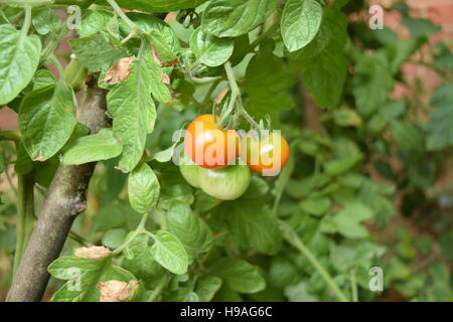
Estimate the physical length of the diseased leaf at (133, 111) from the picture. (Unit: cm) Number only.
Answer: 8.8
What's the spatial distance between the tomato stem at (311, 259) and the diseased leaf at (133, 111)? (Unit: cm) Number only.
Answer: 35.4
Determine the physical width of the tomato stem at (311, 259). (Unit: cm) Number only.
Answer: 0.9
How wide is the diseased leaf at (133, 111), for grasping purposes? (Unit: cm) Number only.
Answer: 3.5
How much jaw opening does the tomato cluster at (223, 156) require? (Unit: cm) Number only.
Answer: 7.8
